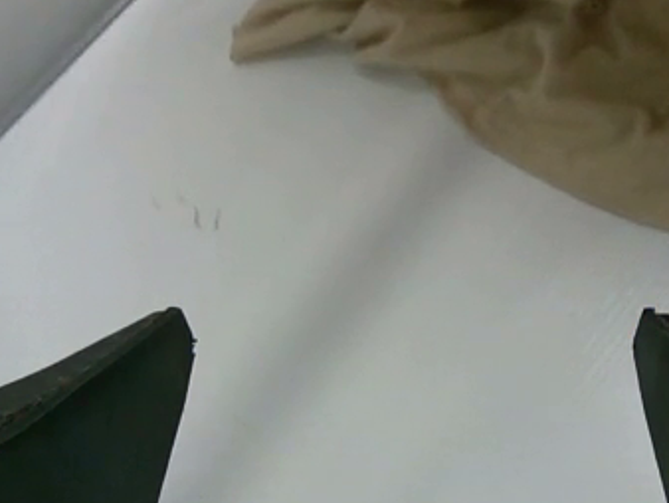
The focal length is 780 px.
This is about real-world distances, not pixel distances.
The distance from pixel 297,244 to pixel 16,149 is 27.9 cm.
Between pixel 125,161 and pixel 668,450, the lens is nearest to pixel 668,450.
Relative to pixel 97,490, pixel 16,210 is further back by 48.8 cm.
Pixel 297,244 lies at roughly 48.2 cm from the camera.
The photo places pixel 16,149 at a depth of 63.5 cm.
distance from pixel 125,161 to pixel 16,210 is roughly 9.4 cm
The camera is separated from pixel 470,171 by 45.0 cm.
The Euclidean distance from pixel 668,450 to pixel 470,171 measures 33.7 cm.
